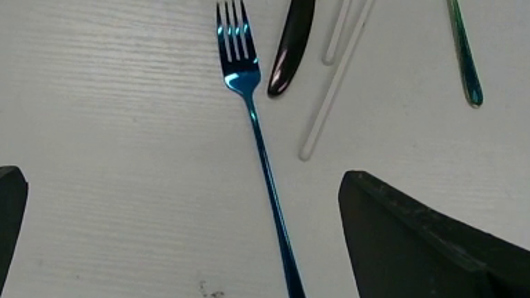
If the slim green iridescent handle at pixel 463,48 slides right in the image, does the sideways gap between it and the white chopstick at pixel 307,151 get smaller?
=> no
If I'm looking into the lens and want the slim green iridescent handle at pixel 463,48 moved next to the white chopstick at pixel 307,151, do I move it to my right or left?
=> right
